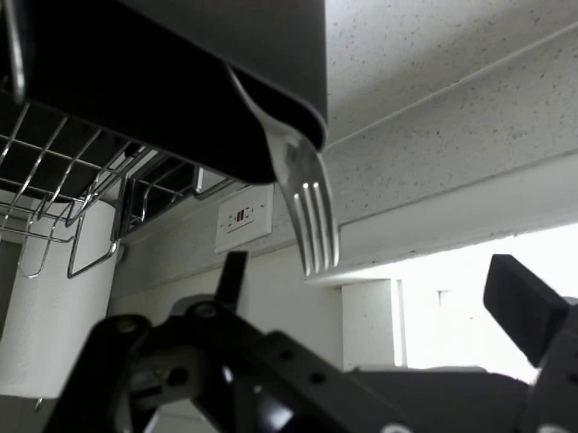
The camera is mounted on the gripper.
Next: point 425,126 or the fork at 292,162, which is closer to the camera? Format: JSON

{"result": "fork at 292,162"}

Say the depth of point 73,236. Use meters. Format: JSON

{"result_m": 0.559}

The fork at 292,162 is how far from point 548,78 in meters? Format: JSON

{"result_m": 0.298}

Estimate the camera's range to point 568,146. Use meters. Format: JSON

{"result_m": 0.329}

